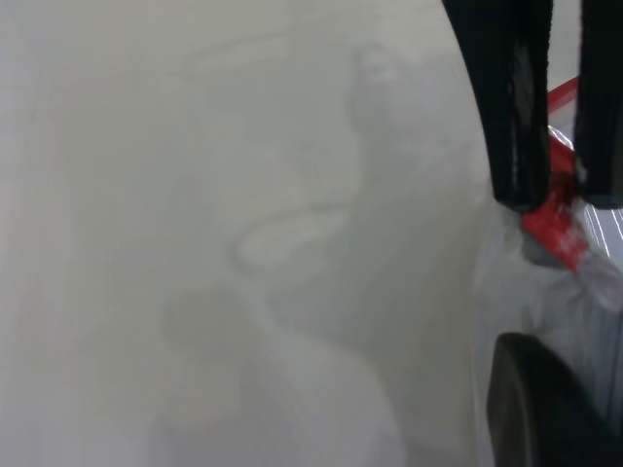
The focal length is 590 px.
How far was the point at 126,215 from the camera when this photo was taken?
34.1 centimetres

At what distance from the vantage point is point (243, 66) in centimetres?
44.0

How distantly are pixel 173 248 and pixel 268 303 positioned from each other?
6.5 cm

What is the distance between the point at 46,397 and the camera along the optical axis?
0.875 ft

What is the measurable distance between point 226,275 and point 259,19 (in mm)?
262

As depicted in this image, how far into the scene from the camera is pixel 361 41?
457 mm

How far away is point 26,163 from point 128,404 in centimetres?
18.8

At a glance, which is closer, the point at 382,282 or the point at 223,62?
the point at 382,282

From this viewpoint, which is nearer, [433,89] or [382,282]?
[382,282]

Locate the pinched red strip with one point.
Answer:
[555, 222]

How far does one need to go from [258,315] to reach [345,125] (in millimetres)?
156

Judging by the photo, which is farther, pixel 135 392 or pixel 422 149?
pixel 422 149

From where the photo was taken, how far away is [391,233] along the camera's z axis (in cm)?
32.7

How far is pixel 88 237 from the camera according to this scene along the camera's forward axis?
33.0cm

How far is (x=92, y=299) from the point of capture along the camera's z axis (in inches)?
11.90

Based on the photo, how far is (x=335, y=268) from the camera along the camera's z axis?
0.311 metres

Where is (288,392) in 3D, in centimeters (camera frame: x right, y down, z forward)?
(-1.3, 6.8, 26.6)

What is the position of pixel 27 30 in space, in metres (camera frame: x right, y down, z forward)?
(-0.234, -0.170, 0.485)
